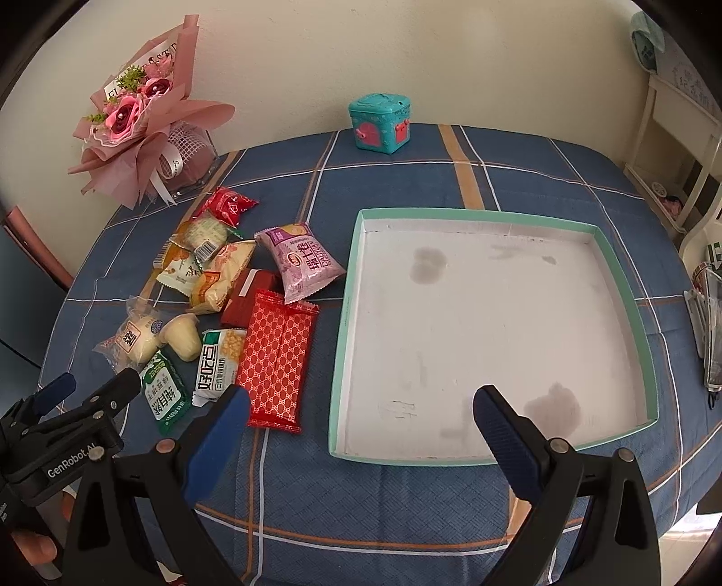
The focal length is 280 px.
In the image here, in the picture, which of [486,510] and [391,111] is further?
[391,111]

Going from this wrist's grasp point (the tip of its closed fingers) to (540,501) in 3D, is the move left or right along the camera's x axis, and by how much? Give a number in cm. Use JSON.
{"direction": "right", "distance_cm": 4.1}

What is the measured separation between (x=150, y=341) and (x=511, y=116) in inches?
26.36

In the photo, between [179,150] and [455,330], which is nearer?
[455,330]

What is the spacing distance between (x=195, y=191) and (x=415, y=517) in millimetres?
574

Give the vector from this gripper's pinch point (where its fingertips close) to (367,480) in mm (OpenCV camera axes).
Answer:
(5, 87, 44)

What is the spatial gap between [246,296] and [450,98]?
0.478 meters

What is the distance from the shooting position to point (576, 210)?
0.276 m

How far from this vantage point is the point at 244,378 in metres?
0.196

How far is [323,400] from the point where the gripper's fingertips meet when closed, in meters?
0.093

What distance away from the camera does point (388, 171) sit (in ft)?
1.139

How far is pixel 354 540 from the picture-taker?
0.486 ft

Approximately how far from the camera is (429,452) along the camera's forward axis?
0.178m

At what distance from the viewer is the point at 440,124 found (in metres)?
0.423

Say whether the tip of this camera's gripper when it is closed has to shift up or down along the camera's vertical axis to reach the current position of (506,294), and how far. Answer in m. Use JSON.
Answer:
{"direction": "up", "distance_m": 0.052}

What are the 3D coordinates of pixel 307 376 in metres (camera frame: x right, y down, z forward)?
(-0.043, 0.055, 0.222)

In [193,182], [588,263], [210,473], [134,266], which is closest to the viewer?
[210,473]

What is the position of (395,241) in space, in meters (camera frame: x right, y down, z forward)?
(0.037, -0.071, 0.279)

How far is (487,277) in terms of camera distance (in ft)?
0.801

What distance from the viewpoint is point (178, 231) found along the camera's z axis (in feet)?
0.970

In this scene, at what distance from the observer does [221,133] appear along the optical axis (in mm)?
441

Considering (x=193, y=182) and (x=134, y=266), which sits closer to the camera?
(x=134, y=266)

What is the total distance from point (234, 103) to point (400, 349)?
546 mm

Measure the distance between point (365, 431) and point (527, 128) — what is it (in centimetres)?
59.3

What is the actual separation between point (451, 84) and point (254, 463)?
60.3 centimetres

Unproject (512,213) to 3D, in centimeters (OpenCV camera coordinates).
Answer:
(16.1, -10.1, 24.6)

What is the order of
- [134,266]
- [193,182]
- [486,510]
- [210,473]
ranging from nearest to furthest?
1. [210,473]
2. [486,510]
3. [134,266]
4. [193,182]
